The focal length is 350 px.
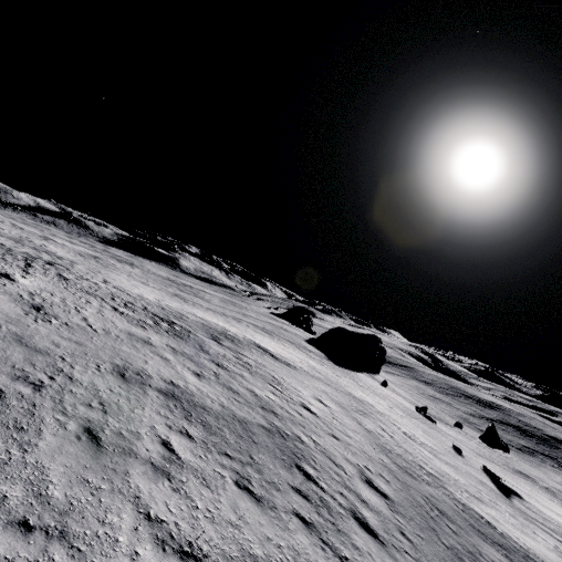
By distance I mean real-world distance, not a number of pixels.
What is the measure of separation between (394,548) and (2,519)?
10.1 meters

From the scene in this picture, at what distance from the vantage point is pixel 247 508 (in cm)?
811

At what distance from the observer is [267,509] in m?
8.51

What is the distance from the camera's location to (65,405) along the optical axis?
837 cm

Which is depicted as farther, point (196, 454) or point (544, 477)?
point (544, 477)

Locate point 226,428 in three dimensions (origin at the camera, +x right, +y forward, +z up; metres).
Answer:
(-1.87, 11.45, -5.05)

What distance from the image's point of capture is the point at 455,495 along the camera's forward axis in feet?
55.4

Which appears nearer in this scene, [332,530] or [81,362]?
[332,530]

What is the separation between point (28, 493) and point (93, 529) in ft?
4.16

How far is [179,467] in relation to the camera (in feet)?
26.9

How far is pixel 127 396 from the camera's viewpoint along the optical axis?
10235 millimetres

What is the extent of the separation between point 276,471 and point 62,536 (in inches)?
260

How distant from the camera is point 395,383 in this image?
7726 centimetres

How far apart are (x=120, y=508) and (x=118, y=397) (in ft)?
14.2

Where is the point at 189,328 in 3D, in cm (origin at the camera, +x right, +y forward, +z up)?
(-652, 2452, -351)

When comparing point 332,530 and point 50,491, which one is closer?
point 50,491

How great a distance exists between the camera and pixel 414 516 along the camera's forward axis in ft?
41.4

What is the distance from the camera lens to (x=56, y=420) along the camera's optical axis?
7633 mm

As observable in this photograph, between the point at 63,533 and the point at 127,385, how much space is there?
610cm

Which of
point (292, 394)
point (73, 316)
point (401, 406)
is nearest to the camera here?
point (73, 316)

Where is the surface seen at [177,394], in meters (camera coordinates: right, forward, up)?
(-3.69, 12.05, -4.10)

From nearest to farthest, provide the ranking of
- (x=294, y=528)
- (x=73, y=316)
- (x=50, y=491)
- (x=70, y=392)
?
1. (x=50, y=491)
2. (x=294, y=528)
3. (x=70, y=392)
4. (x=73, y=316)

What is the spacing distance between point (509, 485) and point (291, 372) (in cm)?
2297
